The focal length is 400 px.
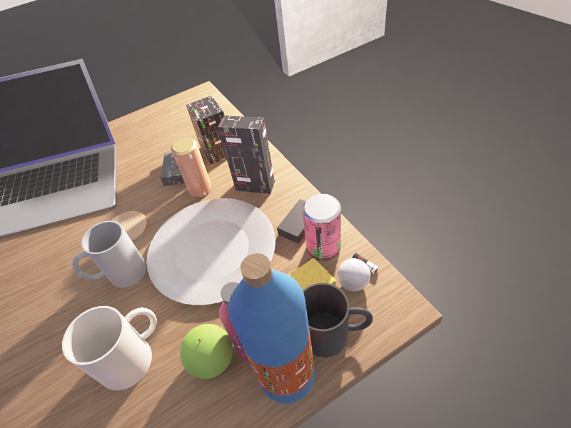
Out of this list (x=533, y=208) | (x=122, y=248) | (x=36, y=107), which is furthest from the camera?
(x=533, y=208)

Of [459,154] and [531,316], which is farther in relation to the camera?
[459,154]

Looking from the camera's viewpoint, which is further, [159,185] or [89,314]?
[159,185]

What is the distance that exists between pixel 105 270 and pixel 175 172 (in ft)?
0.951

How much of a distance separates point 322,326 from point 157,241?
1.242 ft

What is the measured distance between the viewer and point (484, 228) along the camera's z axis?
65.86 inches

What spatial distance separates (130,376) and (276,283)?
362 millimetres

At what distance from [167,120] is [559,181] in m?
1.702

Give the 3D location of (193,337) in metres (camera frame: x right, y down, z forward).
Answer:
(-0.140, 0.188, 0.607)

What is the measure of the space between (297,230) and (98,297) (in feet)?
1.311

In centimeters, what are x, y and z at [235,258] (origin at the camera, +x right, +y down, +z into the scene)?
(-9.7, 8.7, 77.9)

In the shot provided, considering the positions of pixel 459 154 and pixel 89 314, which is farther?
pixel 459 154

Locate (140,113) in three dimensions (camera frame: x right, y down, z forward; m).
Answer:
(-0.417, -0.290, 1.149)

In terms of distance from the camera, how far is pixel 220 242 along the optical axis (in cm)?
80.8

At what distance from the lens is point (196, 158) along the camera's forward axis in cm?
82.8

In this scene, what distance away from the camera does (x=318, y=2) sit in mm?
2366

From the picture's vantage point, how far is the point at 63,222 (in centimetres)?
89.4

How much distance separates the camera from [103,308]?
2.009ft

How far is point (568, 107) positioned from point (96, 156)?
7.532 feet

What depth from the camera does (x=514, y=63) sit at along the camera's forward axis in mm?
2422

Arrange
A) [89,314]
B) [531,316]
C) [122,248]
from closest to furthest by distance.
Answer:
[89,314] < [122,248] < [531,316]

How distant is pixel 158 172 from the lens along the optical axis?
97.2 centimetres

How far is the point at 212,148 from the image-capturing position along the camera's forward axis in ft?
3.092
